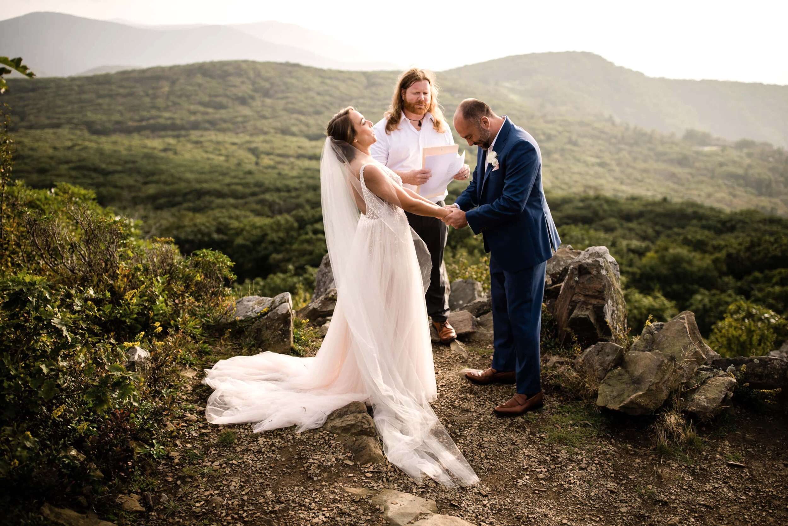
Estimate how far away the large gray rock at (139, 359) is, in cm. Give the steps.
Edge pixels: (140, 346), (140, 374)
True size: about 21.3 cm
Size in the image = 374 - 346 = 28 px
Focal length: about 480 px
Distance from the camera = focal length * true size / size in the image = 480 * 21.3 / 28 = 365.1 cm
